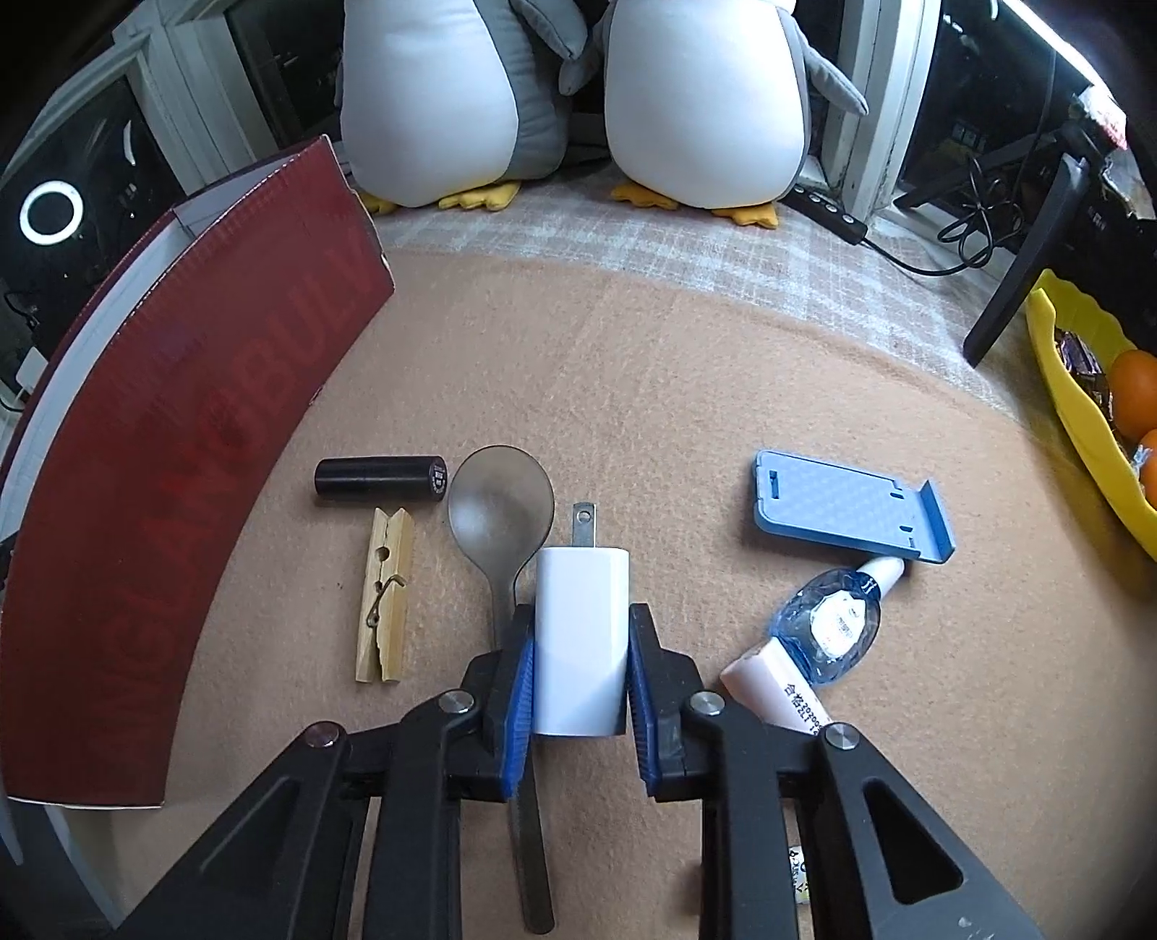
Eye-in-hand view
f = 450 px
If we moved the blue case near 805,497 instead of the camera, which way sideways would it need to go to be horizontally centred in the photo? Left
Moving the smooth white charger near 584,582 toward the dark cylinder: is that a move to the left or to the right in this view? Left
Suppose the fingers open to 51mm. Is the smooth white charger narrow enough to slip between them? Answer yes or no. Yes
